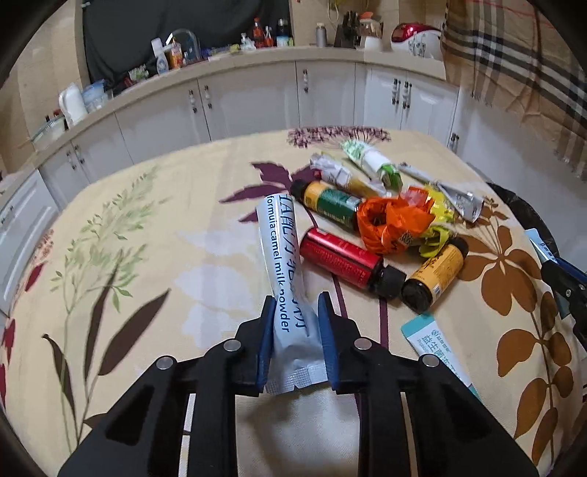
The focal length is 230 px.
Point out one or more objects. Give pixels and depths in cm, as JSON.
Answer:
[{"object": "white milk-powder sachet", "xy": [284, 257], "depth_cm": 11.6}]

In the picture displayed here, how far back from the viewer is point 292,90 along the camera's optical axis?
0.854 metres

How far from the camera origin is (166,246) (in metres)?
0.179

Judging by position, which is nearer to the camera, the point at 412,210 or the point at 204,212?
the point at 412,210

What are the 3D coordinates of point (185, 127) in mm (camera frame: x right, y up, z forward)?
(-517, 551, 844)

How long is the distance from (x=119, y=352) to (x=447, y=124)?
88.4 cm

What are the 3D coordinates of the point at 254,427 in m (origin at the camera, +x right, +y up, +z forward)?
(-0.022, -0.096, 0.089)

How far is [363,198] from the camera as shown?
205mm

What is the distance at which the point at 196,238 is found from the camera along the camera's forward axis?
0.184 m

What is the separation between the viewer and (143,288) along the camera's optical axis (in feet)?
0.489

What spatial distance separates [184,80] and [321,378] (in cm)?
108.1

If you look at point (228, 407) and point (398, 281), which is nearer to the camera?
point (228, 407)

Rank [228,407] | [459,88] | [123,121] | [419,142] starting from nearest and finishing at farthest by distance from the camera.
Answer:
[228,407], [419,142], [459,88], [123,121]

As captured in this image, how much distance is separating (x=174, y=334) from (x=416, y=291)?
15.5cm

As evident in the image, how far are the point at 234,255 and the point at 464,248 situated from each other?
6.99 inches

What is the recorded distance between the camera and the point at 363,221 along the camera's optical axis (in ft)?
0.498

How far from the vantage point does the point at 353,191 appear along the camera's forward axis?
208 mm

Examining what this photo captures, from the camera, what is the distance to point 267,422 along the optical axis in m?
0.091
